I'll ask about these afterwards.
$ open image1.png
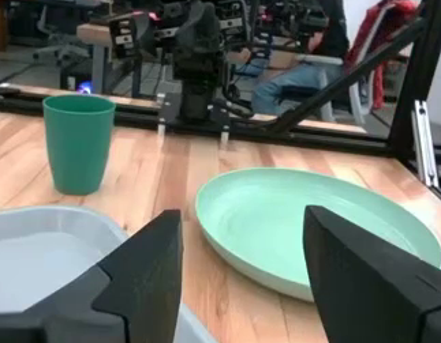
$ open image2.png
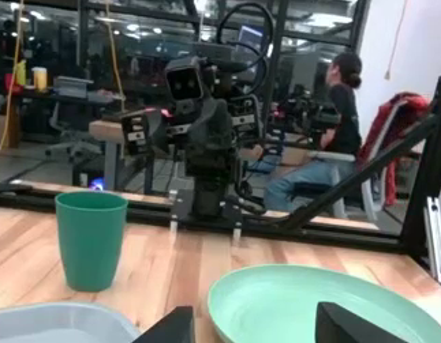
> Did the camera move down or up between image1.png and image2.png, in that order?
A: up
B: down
A
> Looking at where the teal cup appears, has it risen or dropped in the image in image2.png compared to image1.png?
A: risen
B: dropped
B
